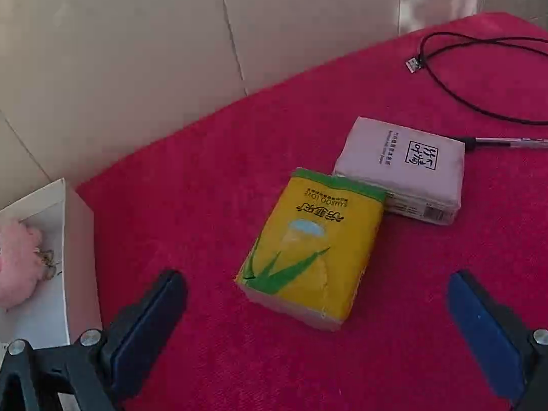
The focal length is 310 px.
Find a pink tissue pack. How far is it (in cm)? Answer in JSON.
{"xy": [403, 172], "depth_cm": 16.4}
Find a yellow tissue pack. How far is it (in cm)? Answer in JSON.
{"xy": [312, 246], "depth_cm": 13.9}
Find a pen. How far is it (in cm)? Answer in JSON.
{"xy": [509, 143], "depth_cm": 20.4}
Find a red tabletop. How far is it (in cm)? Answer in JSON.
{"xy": [547, 241], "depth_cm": 15.5}
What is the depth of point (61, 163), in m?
0.194
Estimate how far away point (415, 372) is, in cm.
12.2
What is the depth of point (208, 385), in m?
0.123
